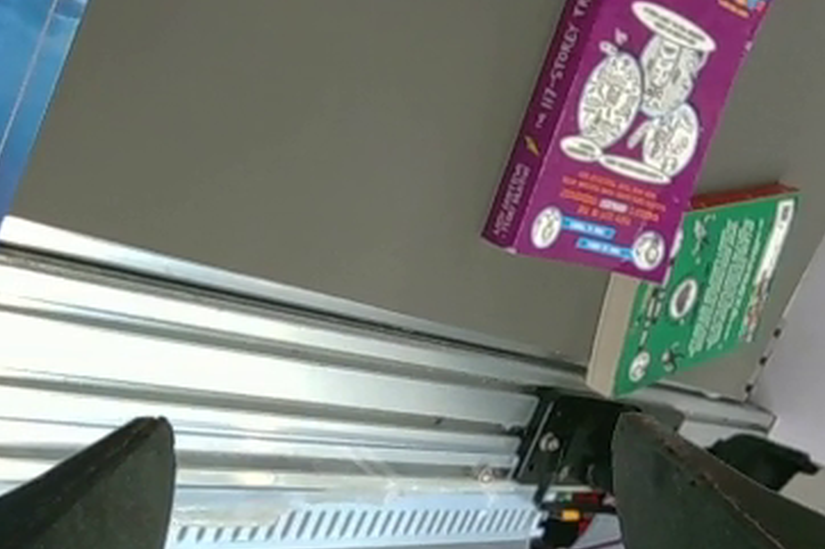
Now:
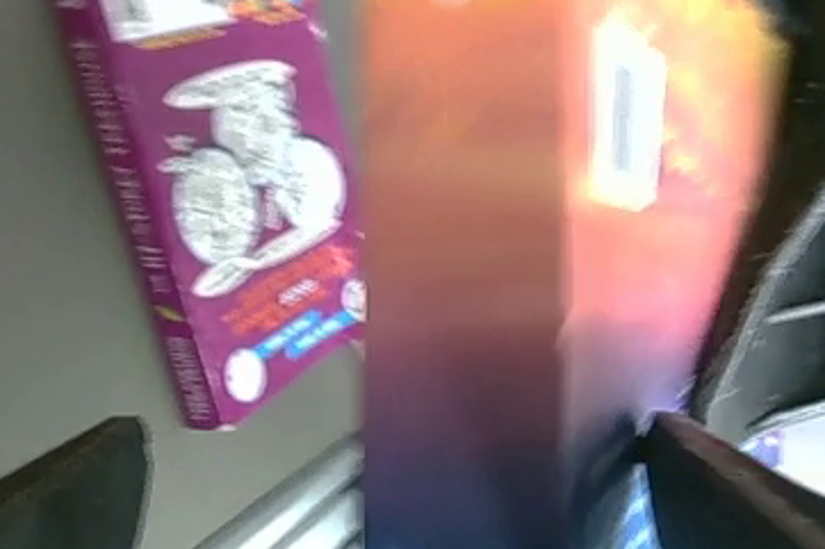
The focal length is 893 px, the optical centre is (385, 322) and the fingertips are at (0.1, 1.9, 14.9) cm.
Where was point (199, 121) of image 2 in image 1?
[640, 36]
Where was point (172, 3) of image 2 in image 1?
out of view
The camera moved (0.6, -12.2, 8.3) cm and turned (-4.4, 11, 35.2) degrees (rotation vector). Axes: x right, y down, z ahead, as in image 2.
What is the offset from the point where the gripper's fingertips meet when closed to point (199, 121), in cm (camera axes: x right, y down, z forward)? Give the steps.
In image 1: (640, 36)
Lens distortion: small
Corrected for the turn = (640, 36) rotated by (4.4, -11, -35.2) degrees = (245, -79)
Shift in y = -79 - 121 = -200 px
Pixels from centre = -79 - 322 = -401 px
Depth = (focal length × move down - pixels from centre × move ahead) / shift = (893 × (-12.2) - (-401) × 8.3) / (-200) = (-10894.6 - (-3328.3)) / (-200) = -7566.3 / (-200) = 37.8 cm
Right of the camera = (x - centre x) × depth / focal length = (199 - 385) × 37.8 / 893 = -7.9 cm
Down from the camera = (y - centre y) × depth / focal length = (121 - 322) × 37.8 / 893 = -8.5 cm
Offset = (right, down, depth) - fingertips = (-7.9, -8.5, 37.8) - (0.1, 1.9, 14.9) = (-8.0, -10.4, 22.9) cm
Would the fingertips close on that exact spot? no
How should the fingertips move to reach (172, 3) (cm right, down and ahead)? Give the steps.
In image 1: out of view, so can't triangulate
Estimated depth ≈ 35.7 cm
Right of the camera ≈ -8.6 cm
Down from the camera ≈ -12.9 cm
Offset = (right, down, depth) - fingertips = (-8.6, -12.9, 35.7) - (0.1, 1.9, 14.9) = (-8.7, -14.8, 20.8) cm
Would the fingertips close on that exact spot? no
